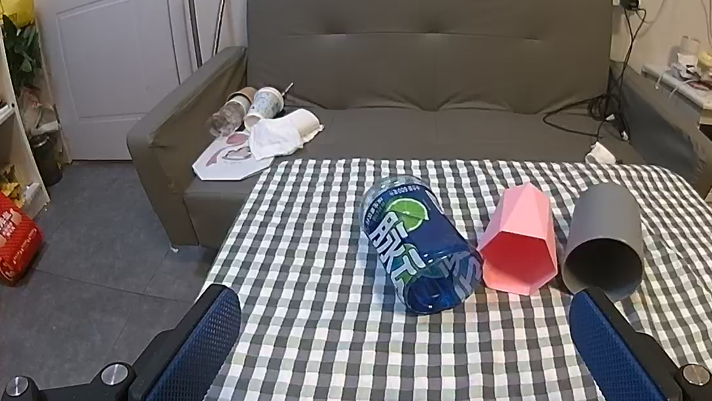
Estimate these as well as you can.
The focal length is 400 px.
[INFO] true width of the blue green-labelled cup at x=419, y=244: 2.4 in
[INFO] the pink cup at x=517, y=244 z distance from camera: 11.9 in
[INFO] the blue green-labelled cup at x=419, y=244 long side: 4.7 in
